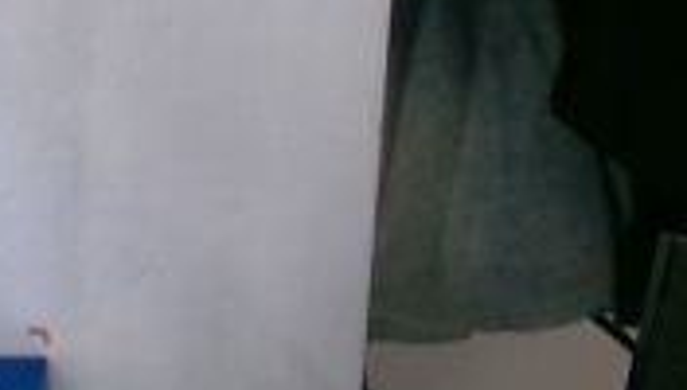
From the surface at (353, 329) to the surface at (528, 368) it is ninety-nine centimetres.
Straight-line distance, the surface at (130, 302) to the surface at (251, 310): five centimetres.
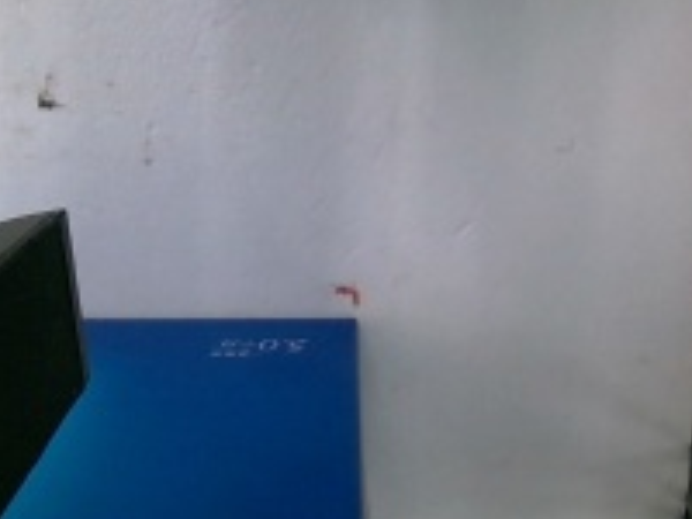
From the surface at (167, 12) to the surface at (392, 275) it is thirteen centimetres.
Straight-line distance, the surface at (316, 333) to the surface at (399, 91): ten centimetres.
